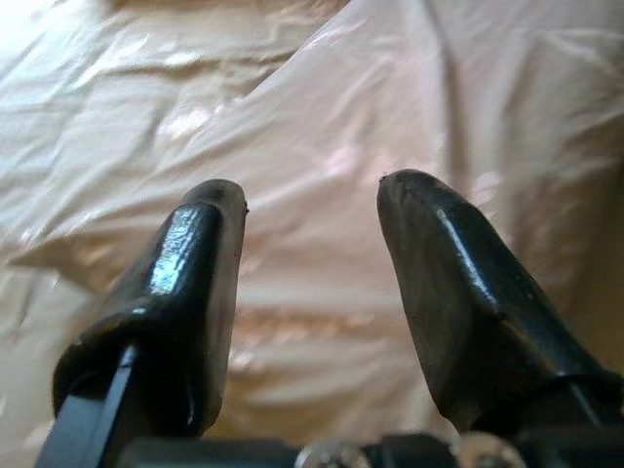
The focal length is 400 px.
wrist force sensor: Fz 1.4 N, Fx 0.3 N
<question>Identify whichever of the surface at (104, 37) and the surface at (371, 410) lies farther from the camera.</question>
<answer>the surface at (104, 37)</answer>
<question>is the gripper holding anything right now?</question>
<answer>No, there's nothing between the fingers.</answer>
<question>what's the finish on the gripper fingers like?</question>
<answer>glossy, with shiny highlights</answer>
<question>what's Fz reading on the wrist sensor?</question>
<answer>Fz is reading 1.4 N.</answer>
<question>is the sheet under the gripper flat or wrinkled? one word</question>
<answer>Wrinkled</answer>
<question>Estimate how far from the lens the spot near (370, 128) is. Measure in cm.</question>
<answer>35.3 cm</answer>
